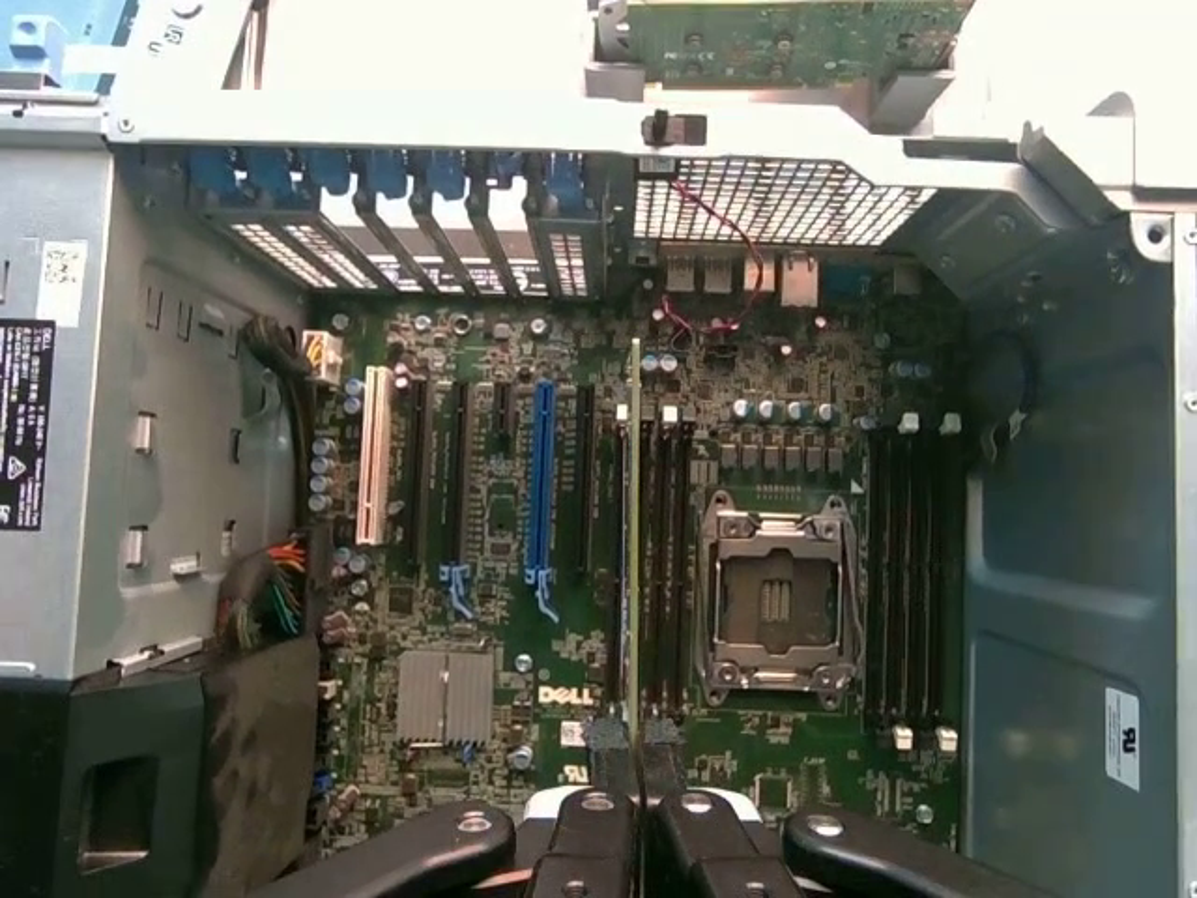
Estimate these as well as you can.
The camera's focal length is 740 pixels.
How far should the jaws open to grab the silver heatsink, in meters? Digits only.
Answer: 0.045
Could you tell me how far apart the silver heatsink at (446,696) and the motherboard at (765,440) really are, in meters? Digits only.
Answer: 0.197
